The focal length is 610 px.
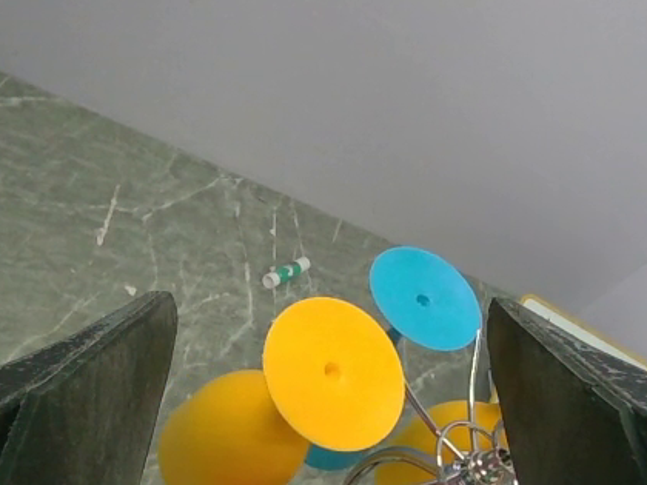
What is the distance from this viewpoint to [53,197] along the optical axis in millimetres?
685

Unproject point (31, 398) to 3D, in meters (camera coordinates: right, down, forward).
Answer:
(-0.041, 0.022, 0.086)

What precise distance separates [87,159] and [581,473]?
2.461 feet

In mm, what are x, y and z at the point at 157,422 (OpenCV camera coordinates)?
(-159, 173, 585)

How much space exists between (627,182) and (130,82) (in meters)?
0.756

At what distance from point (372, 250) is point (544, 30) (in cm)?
41.3

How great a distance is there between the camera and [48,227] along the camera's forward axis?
65.7cm

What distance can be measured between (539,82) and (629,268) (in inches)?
18.62

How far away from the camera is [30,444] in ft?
0.278

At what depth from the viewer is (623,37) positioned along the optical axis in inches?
29.64

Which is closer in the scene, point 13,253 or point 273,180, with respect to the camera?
point 13,253

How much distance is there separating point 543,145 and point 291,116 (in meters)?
0.371

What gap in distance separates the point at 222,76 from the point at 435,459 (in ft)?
1.972

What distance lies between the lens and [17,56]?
75.2cm

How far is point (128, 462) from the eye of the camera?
0.403 feet

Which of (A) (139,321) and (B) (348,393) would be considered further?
(B) (348,393)

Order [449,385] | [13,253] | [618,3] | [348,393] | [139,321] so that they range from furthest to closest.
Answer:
[449,385]
[618,3]
[13,253]
[348,393]
[139,321]

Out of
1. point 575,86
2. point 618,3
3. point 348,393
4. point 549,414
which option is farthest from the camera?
point 575,86

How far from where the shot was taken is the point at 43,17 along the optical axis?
718 millimetres

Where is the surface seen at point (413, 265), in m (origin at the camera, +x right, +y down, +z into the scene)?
(0.056, 0.014, 0.376)

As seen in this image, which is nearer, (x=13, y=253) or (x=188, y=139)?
(x=13, y=253)

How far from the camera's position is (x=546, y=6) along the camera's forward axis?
722mm

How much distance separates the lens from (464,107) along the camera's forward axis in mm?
828
